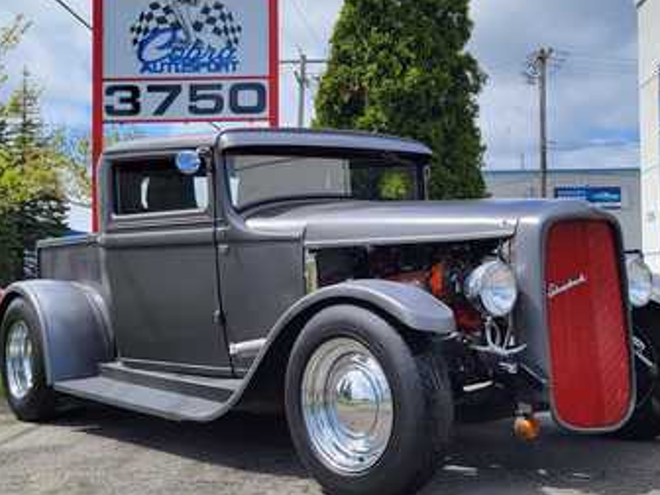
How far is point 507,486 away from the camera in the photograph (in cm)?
388

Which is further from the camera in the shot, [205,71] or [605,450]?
[205,71]

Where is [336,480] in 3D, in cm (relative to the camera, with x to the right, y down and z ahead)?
(3, 93, 371)

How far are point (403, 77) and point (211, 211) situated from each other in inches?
348

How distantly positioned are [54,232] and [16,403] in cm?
3115

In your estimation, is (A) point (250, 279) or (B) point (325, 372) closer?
(B) point (325, 372)

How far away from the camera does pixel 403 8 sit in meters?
13.5

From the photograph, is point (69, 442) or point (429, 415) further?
point (69, 442)

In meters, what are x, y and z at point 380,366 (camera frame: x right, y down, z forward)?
(0.20, 0.47, 3.63)

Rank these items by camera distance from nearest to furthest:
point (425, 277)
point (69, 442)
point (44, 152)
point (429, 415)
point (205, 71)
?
point (429, 415)
point (425, 277)
point (69, 442)
point (205, 71)
point (44, 152)

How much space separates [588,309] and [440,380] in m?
0.88

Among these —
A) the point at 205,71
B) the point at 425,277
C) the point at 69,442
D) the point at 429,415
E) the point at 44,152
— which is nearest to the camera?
the point at 429,415

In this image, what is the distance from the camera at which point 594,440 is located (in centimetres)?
488

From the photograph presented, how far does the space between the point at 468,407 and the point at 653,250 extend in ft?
44.1

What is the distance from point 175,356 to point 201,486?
115 centimetres

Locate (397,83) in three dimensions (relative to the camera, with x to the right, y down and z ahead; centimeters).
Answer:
(97, -233, 1320)

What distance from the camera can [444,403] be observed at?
348 centimetres

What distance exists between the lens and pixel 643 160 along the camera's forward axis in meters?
17.2

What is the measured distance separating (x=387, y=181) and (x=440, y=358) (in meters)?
2.00

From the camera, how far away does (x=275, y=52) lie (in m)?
8.84

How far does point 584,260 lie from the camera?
4019 millimetres

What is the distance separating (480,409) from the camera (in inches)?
153

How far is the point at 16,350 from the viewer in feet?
20.2
